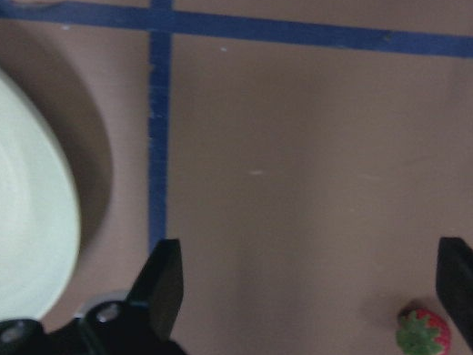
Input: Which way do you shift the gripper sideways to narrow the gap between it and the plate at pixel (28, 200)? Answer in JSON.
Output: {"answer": "left"}
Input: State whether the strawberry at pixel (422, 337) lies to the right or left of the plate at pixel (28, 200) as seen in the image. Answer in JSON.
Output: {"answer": "right"}
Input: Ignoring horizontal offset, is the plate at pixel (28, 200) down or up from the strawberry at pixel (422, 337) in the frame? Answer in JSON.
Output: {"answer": "up"}
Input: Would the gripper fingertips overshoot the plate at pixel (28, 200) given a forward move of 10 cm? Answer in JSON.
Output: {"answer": true}
